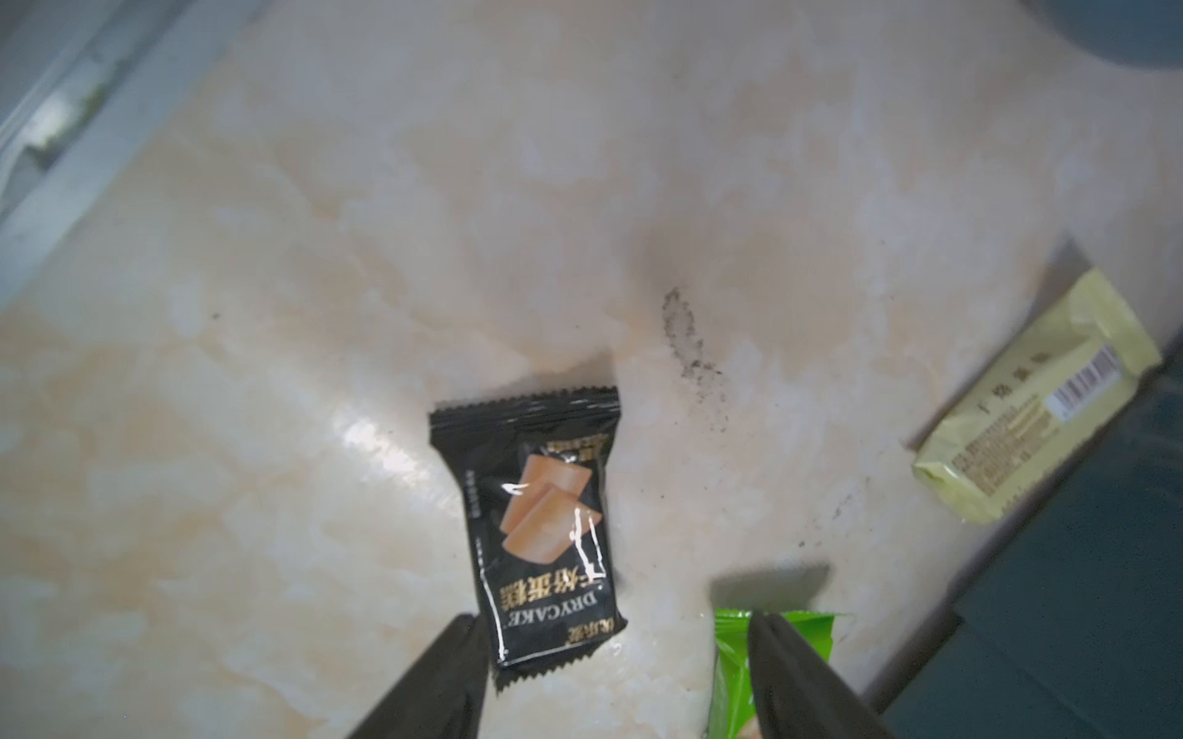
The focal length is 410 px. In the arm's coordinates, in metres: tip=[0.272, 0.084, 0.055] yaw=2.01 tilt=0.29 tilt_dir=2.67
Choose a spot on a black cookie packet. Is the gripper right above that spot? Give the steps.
Black cookie packet: at (544, 531)
Going straight down, the gripper lands at: (577, 528)
Offset right in the picture ≈ -0.010 m
Offset up in the picture ≈ 0.000 m
Picture right, in the arm's axes = (cos(yaw), sin(yaw)) = (cos(2.01), sin(2.01)) = (-0.425, 0.905)
Picture up, in the arm's axes = (-sin(yaw), cos(yaw)) = (-0.905, -0.425)
Move = offset right × picture right + offset up × picture up = -0.010 × (-0.425, 0.905) + 0.000 × (-0.905, -0.425) = (0.004, -0.009) m
New position = tip + move = (0.272, 0.084) + (0.004, -0.009) = (0.276, 0.075) m
Length of the move = √(0.004² + (-0.009)²) = 0.010 m
Lined up (within 0.02 m)? 0.010 < 0.02, so yes
